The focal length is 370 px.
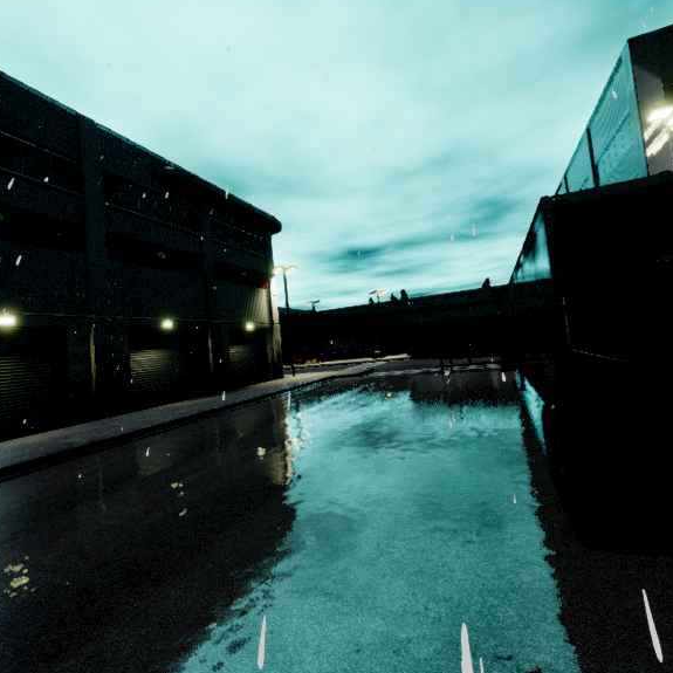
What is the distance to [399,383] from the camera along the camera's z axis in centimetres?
2250

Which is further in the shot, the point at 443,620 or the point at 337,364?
the point at 337,364

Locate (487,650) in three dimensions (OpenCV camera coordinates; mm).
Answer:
(1215, 2516, 3036)

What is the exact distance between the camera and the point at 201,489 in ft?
24.9

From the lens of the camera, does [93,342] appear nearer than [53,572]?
No

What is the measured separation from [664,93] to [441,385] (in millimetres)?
16784

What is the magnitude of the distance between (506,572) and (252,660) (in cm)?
260

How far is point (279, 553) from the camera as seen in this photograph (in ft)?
16.0

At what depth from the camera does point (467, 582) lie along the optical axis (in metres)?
3.88

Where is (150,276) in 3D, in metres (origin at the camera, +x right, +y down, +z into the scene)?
(-10.63, -3.40, 21.72)

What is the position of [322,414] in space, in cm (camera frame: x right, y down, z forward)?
(-52, 304, 1454)

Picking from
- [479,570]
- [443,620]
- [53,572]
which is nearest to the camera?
[443,620]

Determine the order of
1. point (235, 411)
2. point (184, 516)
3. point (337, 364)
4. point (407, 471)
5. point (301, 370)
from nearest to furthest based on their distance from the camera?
point (184, 516), point (407, 471), point (235, 411), point (301, 370), point (337, 364)

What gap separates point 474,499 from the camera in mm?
5764

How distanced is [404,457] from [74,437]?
12343mm

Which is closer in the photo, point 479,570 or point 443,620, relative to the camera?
point 443,620

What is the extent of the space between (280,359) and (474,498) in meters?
28.5

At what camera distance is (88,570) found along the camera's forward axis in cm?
501

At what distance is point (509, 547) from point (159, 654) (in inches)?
147

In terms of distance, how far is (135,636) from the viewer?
3700mm

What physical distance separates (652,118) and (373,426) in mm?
15614

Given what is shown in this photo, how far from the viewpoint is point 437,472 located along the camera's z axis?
708cm

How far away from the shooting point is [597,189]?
4140 mm
